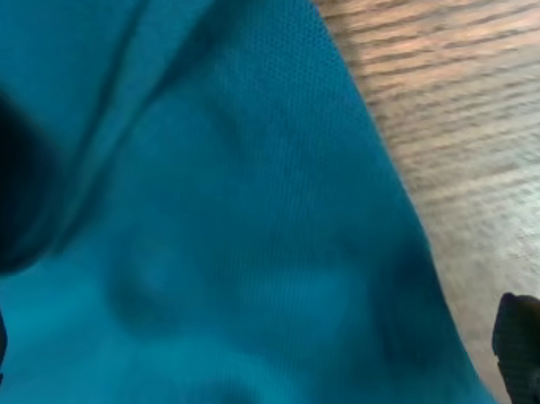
Prompt: from the fingertips, is the blue cloth located at (169, 210) under 2.3 cm away
A) Yes
B) No
Response: B) No

